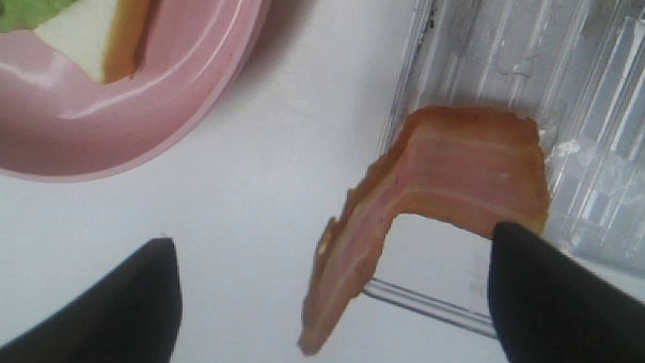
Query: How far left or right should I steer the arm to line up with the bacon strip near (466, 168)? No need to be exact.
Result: Right by 5 cm
